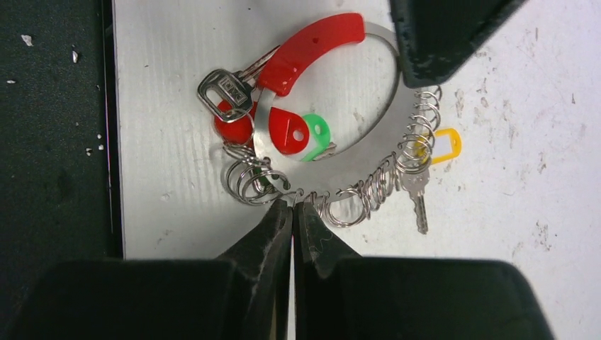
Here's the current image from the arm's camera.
the spot at (x=187, y=55) distance from lens: 14cm
the spot at (x=417, y=127) distance from lens: 20cm
the spot at (x=110, y=234) distance from lens: 13cm
the spot at (x=407, y=182) distance from lens: 20cm
the spot at (x=385, y=222) distance from lens: 20cm
the spot at (x=387, y=200) distance from lens: 20cm
